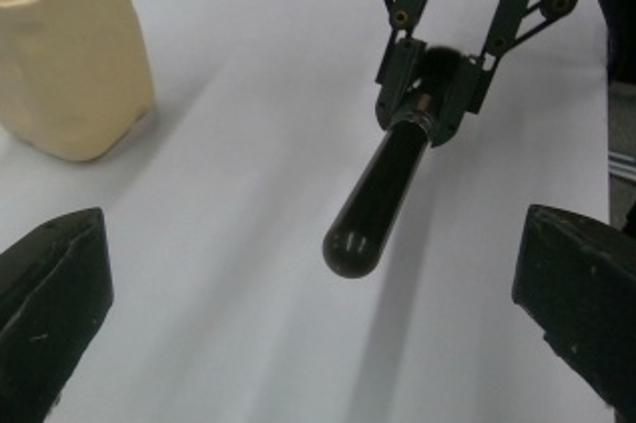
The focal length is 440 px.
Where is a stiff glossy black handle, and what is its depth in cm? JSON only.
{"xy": [356, 239], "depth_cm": 12.2}
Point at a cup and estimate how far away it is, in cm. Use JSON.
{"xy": [43, 37], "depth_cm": 20.4}
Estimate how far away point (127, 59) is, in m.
0.258
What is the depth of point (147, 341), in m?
0.208
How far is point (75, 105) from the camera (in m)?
0.238
